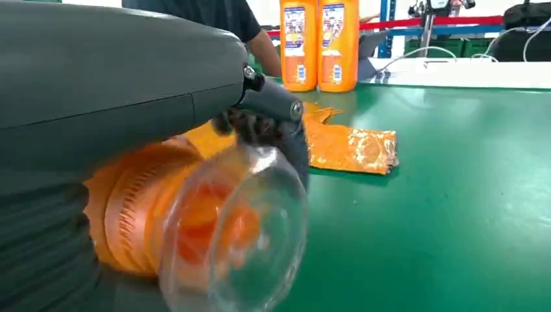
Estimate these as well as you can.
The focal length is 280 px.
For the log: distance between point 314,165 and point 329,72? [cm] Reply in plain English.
Point 329,72 lies at a distance from point 314,165 of about 38.6 centimetres.
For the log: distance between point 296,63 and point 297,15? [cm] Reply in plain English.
Point 297,15 lies at a distance from point 296,63 of about 10.3 centimetres.
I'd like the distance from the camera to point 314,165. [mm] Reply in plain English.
Along the camera's viewing axis, point 314,165 is 335 millimetres out.
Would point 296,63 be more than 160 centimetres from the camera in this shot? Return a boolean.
false
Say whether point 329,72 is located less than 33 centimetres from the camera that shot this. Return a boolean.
false
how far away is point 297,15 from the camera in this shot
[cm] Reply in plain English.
Point 297,15 sits 62.0 centimetres from the camera.
